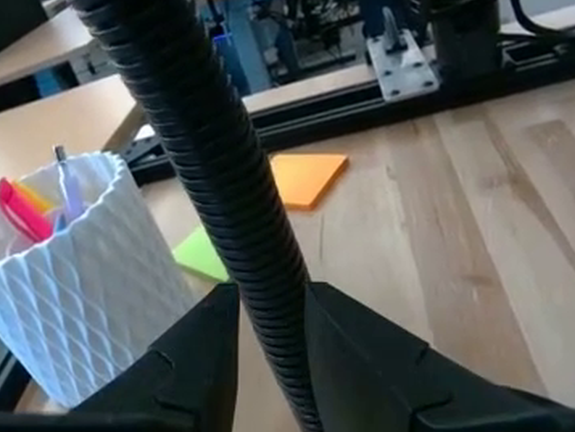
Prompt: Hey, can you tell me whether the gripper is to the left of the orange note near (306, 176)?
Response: Yep.

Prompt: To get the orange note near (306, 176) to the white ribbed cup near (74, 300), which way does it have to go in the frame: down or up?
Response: Down.

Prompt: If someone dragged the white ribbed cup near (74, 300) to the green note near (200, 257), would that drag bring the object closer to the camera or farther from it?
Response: Farther.

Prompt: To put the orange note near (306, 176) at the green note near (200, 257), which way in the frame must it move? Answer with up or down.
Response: Down.

